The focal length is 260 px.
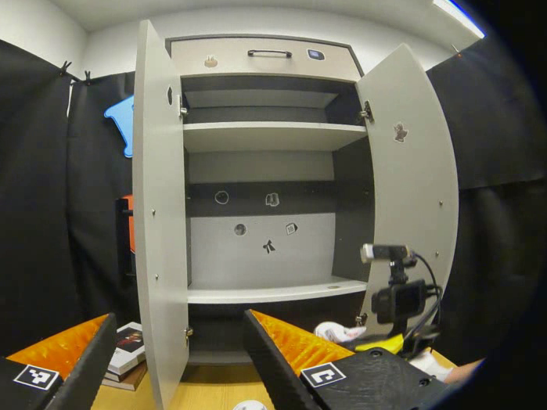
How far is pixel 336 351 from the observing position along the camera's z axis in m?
0.102

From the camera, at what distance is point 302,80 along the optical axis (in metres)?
0.597

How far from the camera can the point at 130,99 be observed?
2.805ft

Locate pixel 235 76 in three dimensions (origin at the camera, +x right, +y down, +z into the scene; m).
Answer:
(-0.068, -0.358, 0.540)

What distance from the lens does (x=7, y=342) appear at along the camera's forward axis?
1.049 ft

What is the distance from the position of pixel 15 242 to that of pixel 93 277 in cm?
40.8

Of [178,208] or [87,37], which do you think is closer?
[178,208]

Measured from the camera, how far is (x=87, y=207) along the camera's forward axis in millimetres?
790

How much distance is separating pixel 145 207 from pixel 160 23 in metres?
1.794

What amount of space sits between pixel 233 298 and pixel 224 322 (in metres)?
0.247

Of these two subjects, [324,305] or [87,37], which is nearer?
[324,305]

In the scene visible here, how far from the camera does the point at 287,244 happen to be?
2.718 ft

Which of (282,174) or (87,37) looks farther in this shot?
(87,37)

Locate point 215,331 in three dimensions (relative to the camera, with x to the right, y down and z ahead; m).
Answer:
(-0.138, 0.415, 0.628)

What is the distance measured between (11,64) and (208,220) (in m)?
0.987

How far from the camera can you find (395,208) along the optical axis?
1.676 feet

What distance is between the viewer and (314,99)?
737mm
